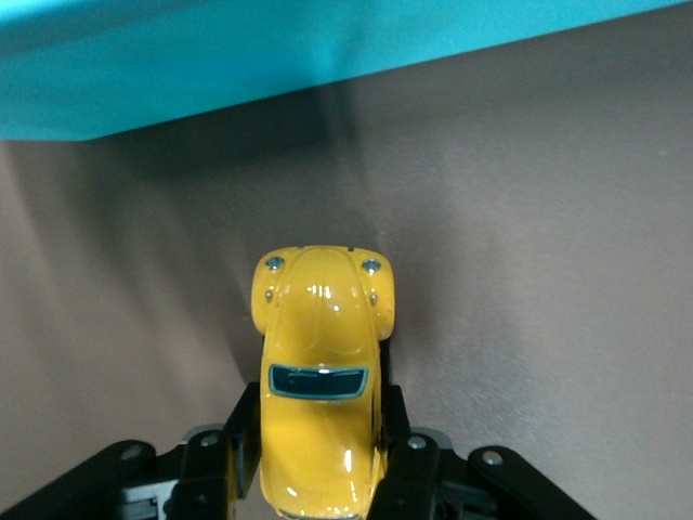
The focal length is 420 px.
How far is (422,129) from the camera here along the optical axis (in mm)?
143

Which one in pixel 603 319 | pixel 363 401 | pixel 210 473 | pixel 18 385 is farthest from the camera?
pixel 18 385

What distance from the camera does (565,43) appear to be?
13.4 cm

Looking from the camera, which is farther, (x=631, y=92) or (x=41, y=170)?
(x=41, y=170)

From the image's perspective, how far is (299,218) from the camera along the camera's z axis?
0.152 m

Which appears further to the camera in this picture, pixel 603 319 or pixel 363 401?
pixel 603 319

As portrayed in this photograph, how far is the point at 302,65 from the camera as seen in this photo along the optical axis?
0.117 meters

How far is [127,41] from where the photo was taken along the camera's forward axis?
7.5 centimetres

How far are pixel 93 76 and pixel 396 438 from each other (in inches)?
4.64

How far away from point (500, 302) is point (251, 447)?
0.099 m

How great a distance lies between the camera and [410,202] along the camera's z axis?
148mm

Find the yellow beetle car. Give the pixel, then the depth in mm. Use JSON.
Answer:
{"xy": [322, 356], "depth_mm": 128}

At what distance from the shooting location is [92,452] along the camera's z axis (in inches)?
7.08

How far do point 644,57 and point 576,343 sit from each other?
9.7cm

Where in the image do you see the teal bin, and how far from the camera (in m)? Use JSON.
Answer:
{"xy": [218, 54], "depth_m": 0.094}

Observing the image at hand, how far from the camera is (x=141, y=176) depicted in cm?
15.5

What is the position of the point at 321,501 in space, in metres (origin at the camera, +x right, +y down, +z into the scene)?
(-0.009, 0.072, 0.126)

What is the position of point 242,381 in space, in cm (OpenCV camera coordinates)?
(-4.3, 4.7, 16.7)

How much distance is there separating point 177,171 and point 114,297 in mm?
57
